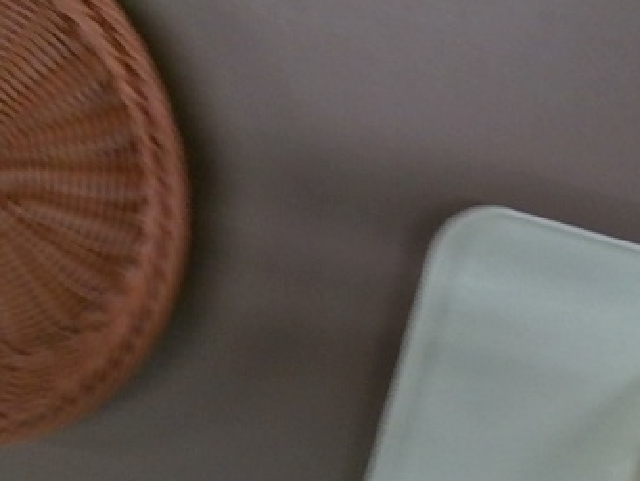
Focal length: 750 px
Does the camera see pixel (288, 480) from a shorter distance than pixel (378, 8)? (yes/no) no
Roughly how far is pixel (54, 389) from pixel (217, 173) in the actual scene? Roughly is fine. about 0.15 metres
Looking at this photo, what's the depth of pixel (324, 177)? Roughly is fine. about 0.41 metres
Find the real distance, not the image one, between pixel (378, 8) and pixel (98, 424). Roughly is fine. about 0.30 metres
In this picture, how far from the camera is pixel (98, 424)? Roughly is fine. about 0.47 metres
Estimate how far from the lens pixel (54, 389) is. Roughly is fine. about 0.42 metres
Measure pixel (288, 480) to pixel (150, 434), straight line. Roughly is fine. about 0.09 metres
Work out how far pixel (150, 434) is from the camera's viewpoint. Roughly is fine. about 0.47 metres
